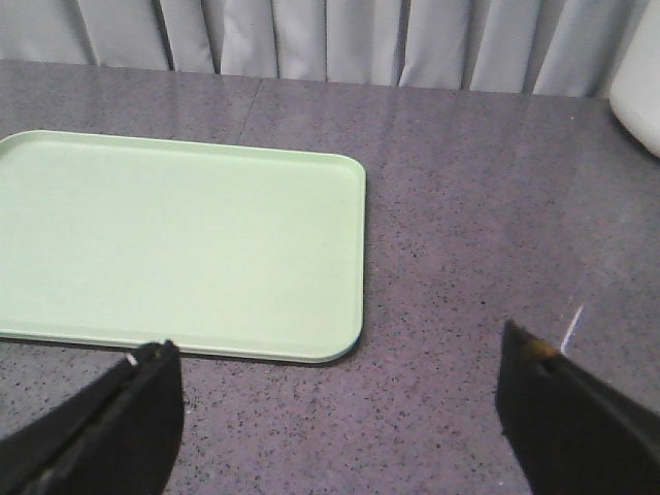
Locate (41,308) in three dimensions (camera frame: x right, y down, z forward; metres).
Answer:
(-0.204, 0.053, 0.367)

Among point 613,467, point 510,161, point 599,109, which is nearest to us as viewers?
point 613,467

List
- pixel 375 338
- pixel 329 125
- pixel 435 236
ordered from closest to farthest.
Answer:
pixel 375 338 → pixel 435 236 → pixel 329 125

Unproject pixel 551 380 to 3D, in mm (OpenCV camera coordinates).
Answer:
(40, 26, 91)

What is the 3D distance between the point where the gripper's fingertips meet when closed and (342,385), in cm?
22.7

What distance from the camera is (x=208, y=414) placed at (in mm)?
314

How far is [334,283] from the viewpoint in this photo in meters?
0.402

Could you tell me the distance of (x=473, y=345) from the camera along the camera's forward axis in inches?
14.29

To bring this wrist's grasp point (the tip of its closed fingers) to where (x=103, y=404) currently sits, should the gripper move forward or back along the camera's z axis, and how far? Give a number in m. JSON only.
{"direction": "back", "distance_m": 0.031}

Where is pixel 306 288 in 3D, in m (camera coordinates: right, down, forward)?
(-0.016, 0.041, 0.397)

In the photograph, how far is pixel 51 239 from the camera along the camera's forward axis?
42.5cm

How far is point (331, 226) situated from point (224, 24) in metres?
0.380

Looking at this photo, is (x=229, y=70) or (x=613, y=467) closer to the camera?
(x=613, y=467)

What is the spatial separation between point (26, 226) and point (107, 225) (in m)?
0.066

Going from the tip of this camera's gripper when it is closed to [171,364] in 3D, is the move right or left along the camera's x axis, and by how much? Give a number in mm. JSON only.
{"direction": "left", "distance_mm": 36}

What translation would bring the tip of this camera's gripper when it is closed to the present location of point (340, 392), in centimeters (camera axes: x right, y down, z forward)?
(0.6, 7.0, 21.3)

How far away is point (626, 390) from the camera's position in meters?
0.340

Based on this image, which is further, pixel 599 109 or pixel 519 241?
pixel 599 109

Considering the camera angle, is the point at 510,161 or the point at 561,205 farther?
the point at 510,161

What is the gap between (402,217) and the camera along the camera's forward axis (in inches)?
18.77

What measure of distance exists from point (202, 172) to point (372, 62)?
0.314m

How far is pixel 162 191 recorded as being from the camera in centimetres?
48.5

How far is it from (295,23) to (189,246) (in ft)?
1.245

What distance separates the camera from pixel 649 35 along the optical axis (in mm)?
548

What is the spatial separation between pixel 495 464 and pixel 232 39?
0.600 meters

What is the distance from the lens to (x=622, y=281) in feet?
1.385

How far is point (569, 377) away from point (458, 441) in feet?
0.792
